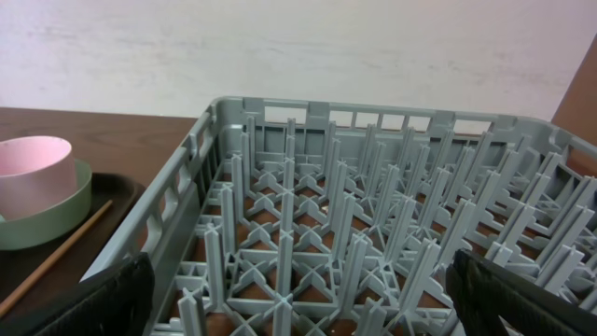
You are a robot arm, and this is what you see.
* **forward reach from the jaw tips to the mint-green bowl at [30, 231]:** 15.5 centimetres.
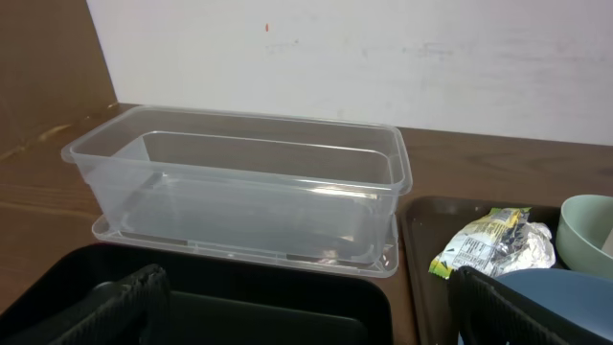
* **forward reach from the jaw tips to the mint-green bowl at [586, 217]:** 21.7 centimetres.
